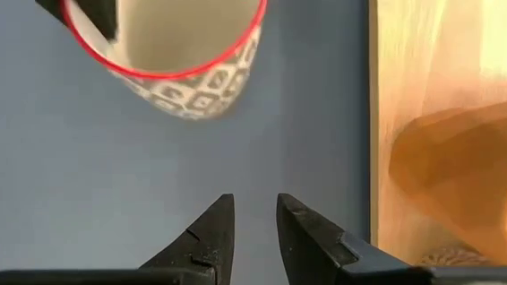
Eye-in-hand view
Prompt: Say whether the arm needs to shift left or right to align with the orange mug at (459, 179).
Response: Right for the orange mug at (459, 179).

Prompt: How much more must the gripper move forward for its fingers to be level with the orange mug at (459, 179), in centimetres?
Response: Approx. 2.8 centimetres.

